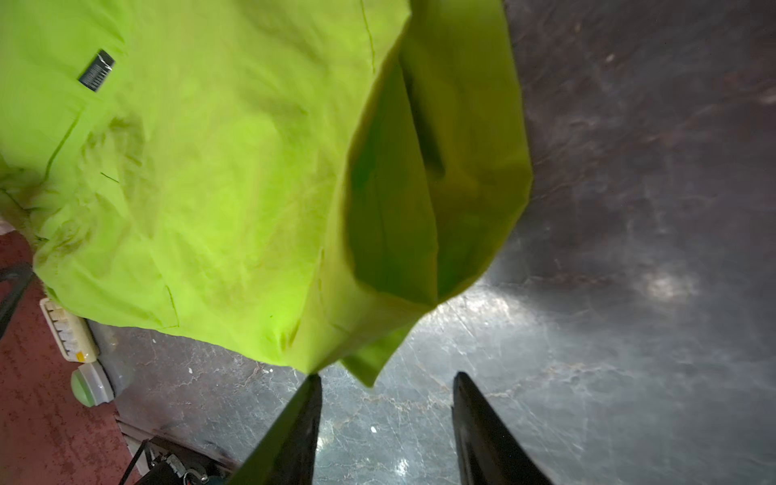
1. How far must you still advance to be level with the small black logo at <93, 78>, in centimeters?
18.3 centimeters
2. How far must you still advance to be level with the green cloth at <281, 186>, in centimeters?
9.0 centimeters
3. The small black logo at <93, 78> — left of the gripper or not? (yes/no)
yes
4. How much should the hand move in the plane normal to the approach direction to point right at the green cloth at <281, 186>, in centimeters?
left 5.6 centimeters; up 4.1 centimeters
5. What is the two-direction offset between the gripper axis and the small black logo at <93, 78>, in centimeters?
left 22.5 centimeters; up 9.5 centimeters
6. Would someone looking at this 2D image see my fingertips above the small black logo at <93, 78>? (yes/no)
no
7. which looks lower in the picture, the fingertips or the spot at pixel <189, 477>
the spot at pixel <189, 477>
